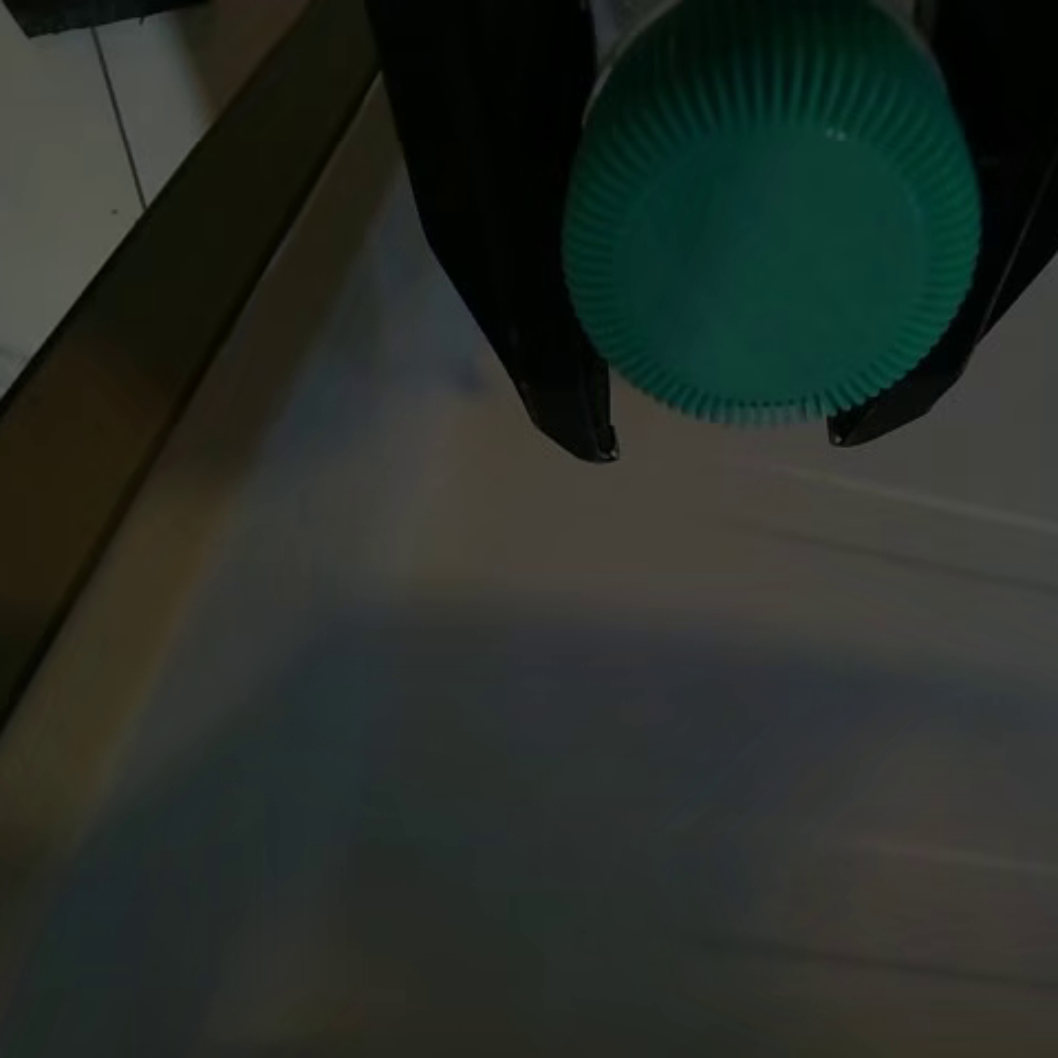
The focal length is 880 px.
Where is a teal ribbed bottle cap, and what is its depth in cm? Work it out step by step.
Pixel: (772, 214)
Edge pixels: (567, 211), (977, 211)
Size in pixels = 977 - 567 = 410 px
Physical size ~ 3.0 cm
Distance from the camera = focal length * physical size / size in pixels = 880 * 3.0 / 410 = 6.4 cm
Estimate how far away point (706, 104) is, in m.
0.06
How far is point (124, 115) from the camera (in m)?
0.64
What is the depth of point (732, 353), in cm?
6.8
